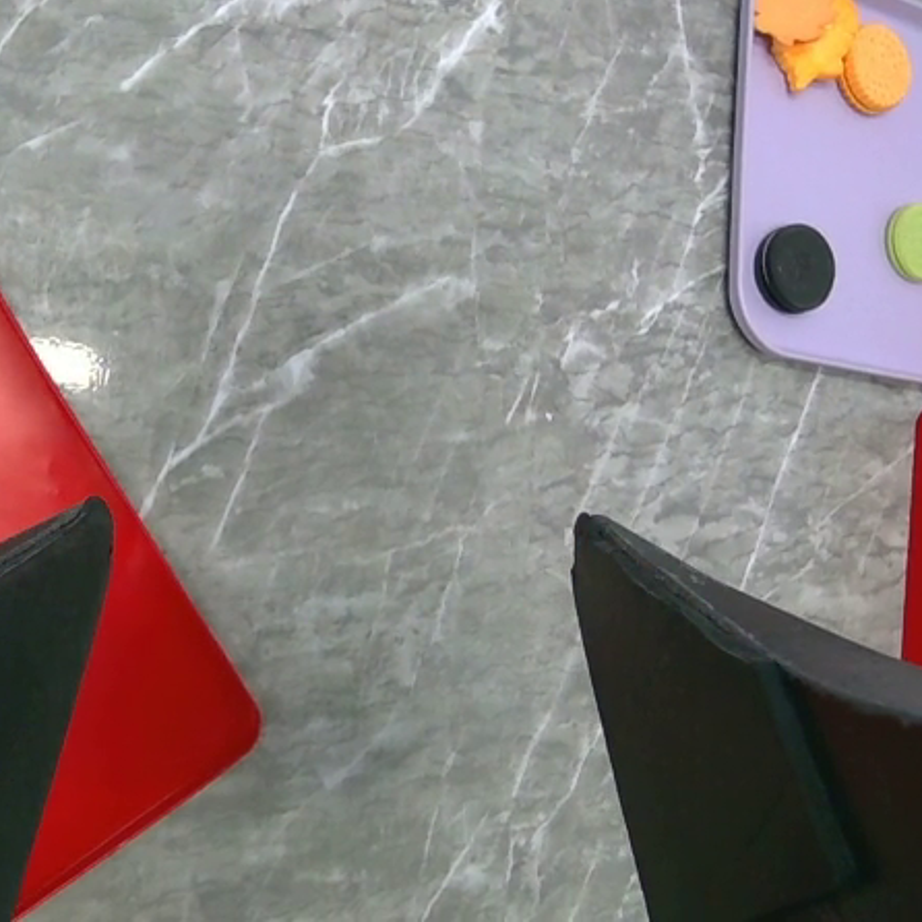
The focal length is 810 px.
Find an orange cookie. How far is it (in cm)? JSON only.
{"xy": [877, 65], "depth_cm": 44.3}
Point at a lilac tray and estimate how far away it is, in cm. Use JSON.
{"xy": [821, 166], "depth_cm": 44.2}
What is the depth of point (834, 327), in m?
0.438
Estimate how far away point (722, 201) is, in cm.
42.0
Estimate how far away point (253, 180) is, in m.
0.335
